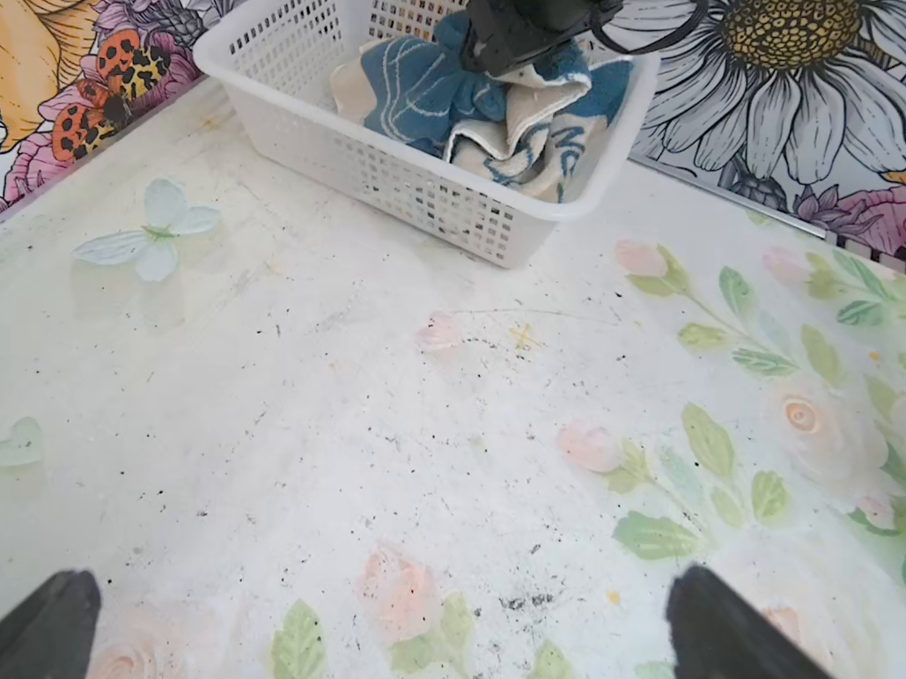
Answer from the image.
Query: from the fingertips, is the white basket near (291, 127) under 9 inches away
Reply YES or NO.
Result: NO
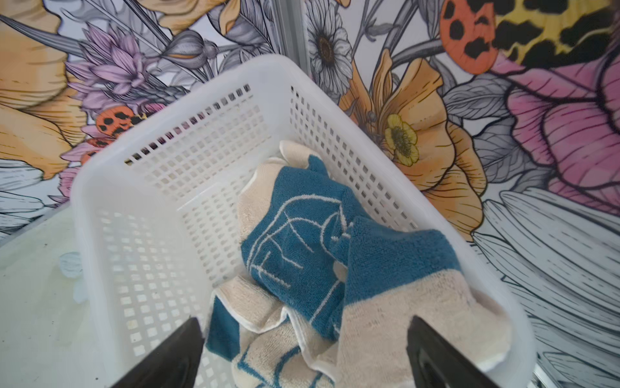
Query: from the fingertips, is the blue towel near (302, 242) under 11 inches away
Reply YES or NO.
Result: YES
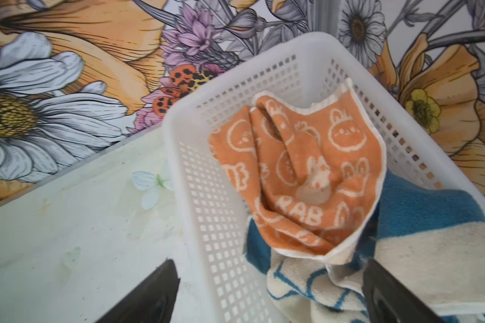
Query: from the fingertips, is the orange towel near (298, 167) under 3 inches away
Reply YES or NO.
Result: NO
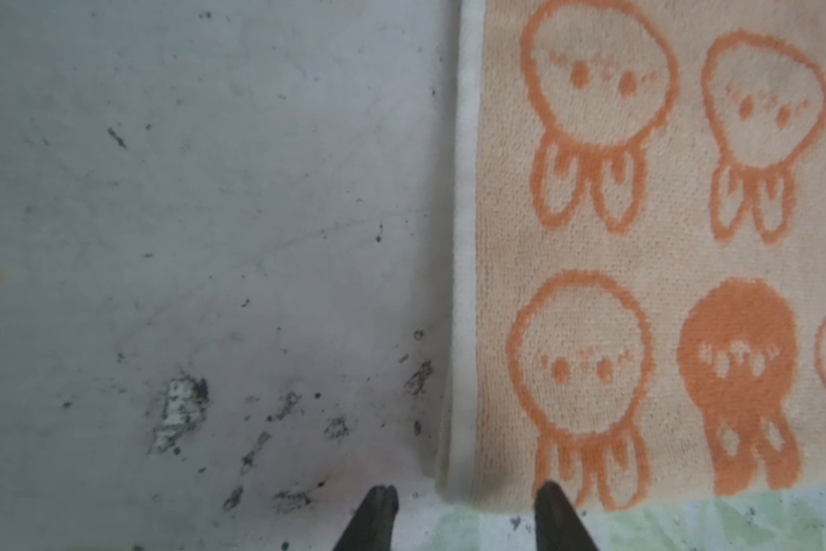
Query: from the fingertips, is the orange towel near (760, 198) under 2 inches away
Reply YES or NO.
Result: NO
